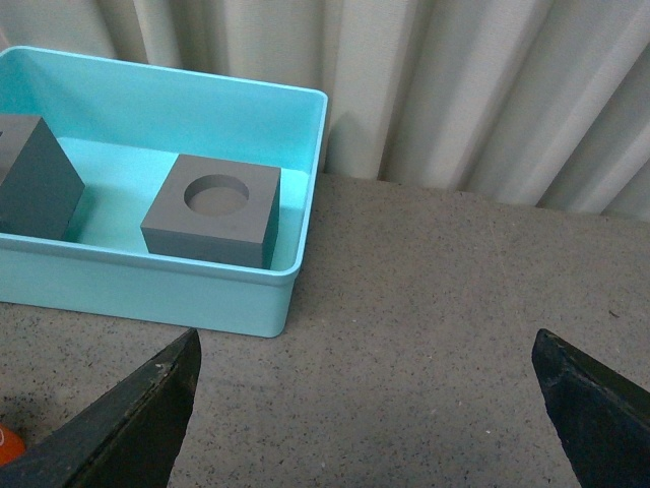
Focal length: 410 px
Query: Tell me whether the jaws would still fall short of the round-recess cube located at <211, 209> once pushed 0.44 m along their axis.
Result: No.
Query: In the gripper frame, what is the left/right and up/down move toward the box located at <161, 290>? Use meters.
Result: To line the gripper up with the box located at <161, 290> in its own frame, it should move 0.122 m to the left and 0.095 m down.
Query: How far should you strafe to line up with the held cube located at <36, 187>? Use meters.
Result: 0.239 m to the left, roughly.
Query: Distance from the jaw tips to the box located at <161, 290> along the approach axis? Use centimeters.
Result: Estimated 15.2 cm.
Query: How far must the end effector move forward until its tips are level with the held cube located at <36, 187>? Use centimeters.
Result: 22.3 cm.
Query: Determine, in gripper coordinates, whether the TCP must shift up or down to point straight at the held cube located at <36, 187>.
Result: In the gripper frame, the vertical direction toward the held cube located at <36, 187> is down.
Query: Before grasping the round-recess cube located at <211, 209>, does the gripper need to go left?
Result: Yes.
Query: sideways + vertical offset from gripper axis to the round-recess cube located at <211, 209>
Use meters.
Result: Shift 0.100 m to the left and 0.066 m down.
